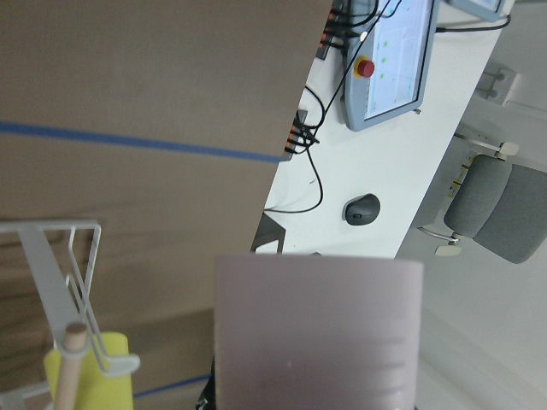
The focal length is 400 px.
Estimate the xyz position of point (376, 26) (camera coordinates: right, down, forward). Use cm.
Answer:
(16.8, -29.2, 65.0)

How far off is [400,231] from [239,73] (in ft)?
2.69

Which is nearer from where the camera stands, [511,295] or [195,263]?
[195,263]

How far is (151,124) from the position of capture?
407 mm

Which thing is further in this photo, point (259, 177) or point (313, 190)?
point (313, 190)

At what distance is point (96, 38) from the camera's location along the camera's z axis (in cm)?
34.0

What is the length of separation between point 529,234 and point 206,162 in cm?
185.4

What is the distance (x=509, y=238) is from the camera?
1883 millimetres

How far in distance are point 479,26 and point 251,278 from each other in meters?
0.98

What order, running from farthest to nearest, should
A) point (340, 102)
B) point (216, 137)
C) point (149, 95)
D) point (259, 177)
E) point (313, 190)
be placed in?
1. point (313, 190)
2. point (340, 102)
3. point (259, 177)
4. point (216, 137)
5. point (149, 95)

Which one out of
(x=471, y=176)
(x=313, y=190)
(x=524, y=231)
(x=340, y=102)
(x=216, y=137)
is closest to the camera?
(x=216, y=137)

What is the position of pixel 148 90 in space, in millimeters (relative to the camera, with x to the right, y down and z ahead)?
(-124, -111, 389)

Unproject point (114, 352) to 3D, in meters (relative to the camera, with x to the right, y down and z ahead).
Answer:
(-0.149, 0.139, 0.370)

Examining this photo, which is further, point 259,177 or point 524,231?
point 524,231

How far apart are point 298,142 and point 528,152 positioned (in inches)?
73.01

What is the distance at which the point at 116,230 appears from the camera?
439 mm

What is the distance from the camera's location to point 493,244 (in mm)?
1935

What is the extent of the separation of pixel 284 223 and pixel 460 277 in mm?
1884

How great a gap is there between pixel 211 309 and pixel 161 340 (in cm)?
8.3

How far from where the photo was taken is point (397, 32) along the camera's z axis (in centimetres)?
68.6

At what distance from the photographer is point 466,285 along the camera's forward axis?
2264 mm

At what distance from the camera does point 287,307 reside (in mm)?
104

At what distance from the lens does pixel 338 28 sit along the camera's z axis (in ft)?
1.89
